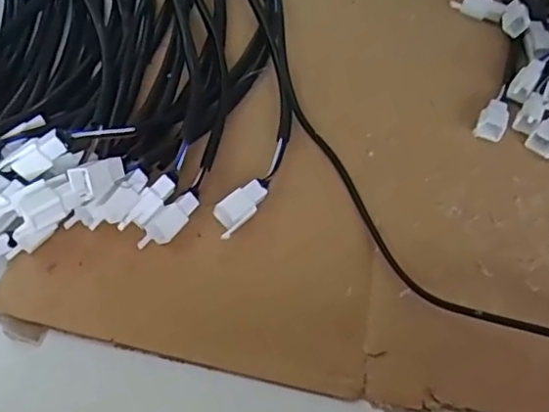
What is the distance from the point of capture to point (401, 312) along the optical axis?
12.35 inches

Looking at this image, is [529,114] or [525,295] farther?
[529,114]

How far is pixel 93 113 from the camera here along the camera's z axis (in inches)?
13.90

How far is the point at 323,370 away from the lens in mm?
293

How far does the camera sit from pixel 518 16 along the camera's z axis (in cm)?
44.4

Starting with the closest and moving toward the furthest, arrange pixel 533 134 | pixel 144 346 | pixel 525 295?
pixel 144 346 < pixel 525 295 < pixel 533 134

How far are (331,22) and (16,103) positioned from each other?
0.235 metres

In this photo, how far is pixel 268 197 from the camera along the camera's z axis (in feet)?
1.120

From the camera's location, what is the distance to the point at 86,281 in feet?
1.001

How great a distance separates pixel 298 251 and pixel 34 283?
0.140 meters

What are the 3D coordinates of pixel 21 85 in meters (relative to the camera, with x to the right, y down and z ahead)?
(-0.172, -0.081, 0.394)

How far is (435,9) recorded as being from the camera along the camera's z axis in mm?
470

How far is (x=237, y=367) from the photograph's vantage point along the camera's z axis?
289 mm

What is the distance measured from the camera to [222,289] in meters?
0.307

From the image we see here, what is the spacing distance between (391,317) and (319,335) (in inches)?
1.58

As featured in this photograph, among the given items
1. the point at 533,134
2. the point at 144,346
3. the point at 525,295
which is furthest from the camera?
the point at 533,134

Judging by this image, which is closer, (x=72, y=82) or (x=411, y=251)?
(x=411, y=251)

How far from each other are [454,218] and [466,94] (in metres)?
0.109

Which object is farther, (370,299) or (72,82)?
(72,82)

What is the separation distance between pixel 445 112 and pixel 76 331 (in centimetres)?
27.3

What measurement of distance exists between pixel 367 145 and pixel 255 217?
0.098m

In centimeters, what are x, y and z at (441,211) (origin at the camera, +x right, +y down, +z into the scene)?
(9.7, 0.4, 35.4)

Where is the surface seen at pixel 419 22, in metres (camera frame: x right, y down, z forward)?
(0.110, -0.139, 0.460)
